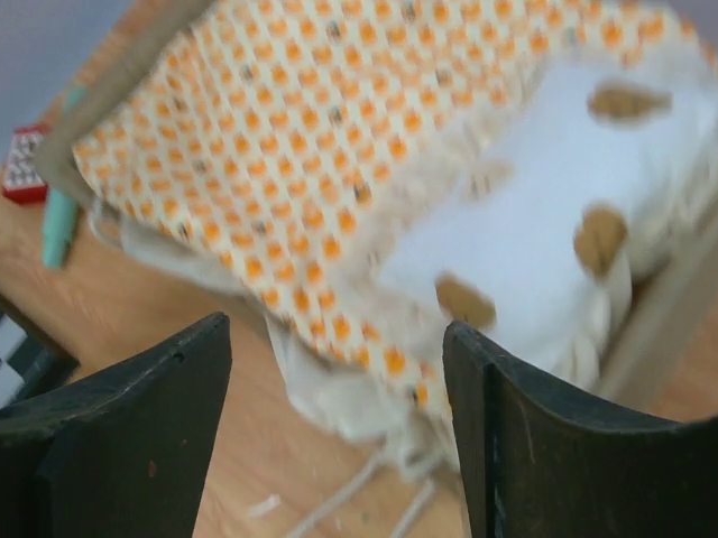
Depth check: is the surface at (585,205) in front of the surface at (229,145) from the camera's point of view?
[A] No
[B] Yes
B
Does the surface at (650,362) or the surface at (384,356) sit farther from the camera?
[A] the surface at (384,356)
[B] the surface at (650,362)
A
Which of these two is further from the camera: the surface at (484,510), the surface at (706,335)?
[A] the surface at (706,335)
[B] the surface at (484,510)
A
